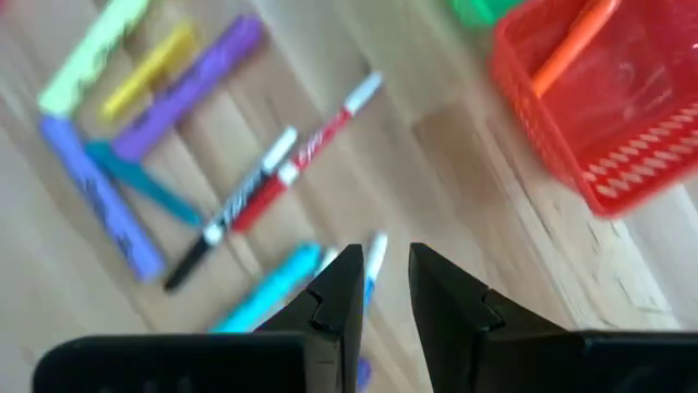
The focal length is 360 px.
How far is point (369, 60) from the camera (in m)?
0.227
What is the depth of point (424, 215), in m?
0.236
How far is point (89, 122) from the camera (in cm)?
23.6
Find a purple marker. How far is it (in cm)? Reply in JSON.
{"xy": [238, 42], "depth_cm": 21.5}
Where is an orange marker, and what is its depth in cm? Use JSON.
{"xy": [578, 43], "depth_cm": 20.8}
